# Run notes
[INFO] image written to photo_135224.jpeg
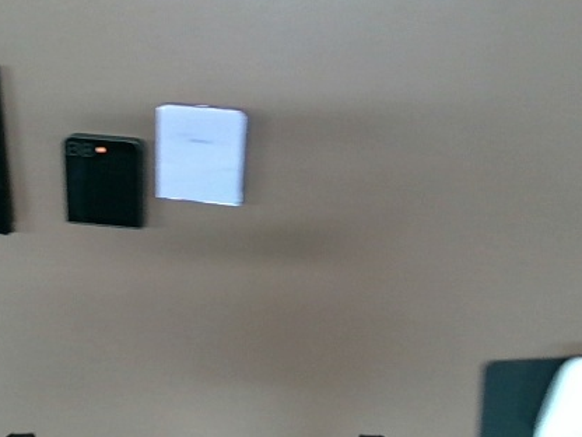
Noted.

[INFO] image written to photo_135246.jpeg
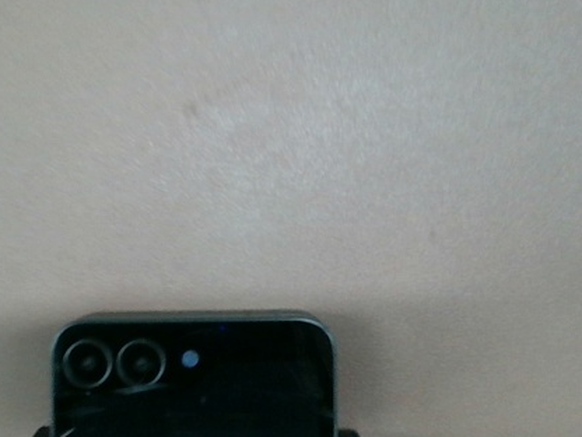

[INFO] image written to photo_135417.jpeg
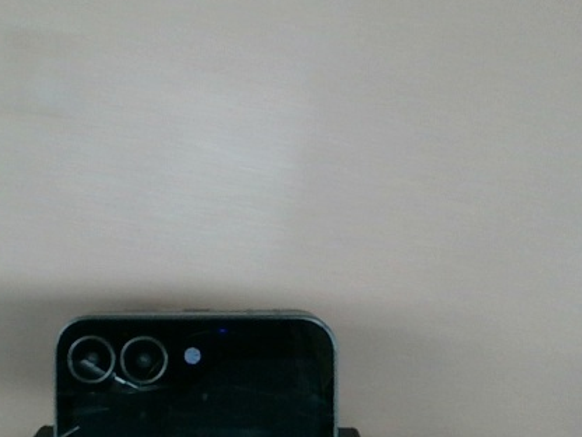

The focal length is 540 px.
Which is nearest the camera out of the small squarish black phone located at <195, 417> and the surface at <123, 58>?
small squarish black phone located at <195, 417>
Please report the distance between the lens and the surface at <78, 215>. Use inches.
6.8
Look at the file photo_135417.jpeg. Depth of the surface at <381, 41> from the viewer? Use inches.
7.6
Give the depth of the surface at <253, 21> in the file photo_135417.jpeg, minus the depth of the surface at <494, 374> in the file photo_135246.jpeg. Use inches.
1.4
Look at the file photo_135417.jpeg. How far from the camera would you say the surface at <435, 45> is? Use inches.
7.7
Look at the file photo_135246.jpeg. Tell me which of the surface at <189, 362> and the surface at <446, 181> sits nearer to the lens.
surface at <189, 362>
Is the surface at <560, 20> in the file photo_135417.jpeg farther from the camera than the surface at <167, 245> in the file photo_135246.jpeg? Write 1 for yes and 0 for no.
1
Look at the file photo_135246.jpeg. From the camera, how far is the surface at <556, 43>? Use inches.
6.1
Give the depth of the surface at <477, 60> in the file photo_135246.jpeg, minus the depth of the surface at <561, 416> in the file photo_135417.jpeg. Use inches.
-1.9
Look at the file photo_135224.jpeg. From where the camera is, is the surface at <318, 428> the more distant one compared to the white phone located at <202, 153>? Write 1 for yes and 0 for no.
1
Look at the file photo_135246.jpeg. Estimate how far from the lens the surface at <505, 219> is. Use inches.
6.0
